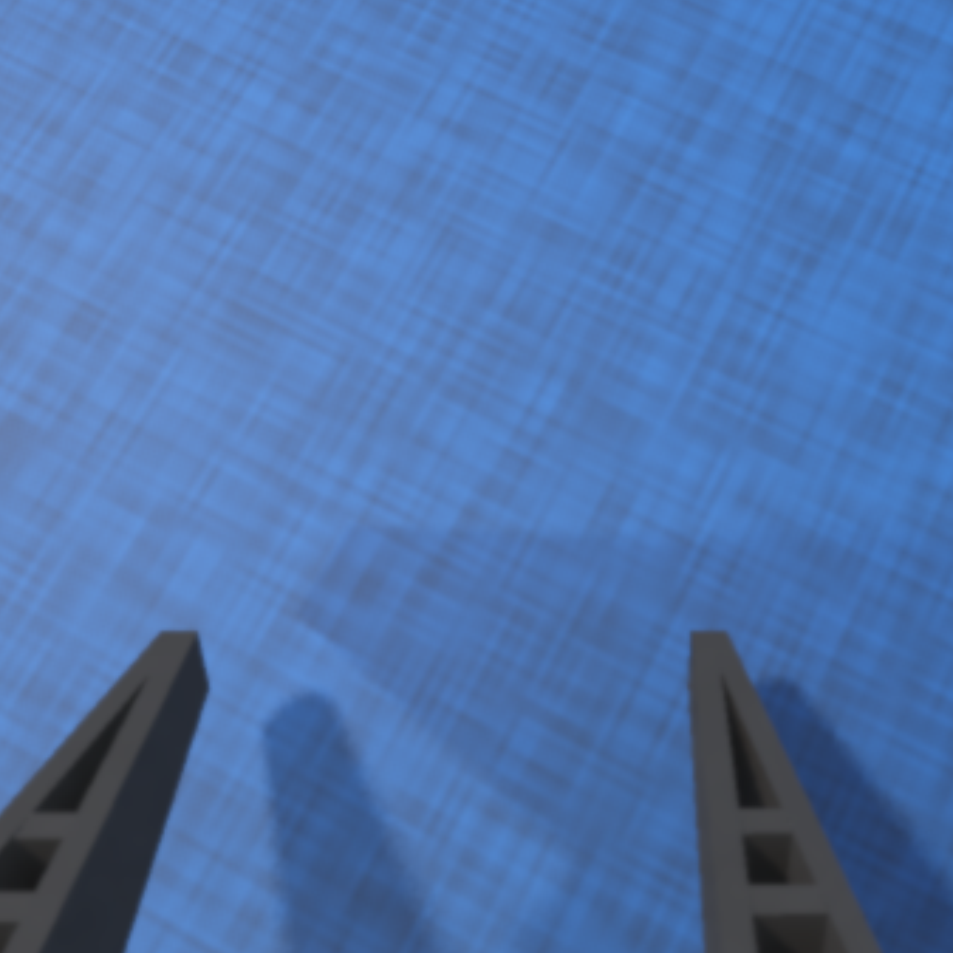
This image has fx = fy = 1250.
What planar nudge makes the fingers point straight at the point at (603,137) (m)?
0.014 m right and 0.031 m up should do it.
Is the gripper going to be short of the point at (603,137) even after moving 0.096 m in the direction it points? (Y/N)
N
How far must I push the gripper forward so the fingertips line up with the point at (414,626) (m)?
0.010 m forward.
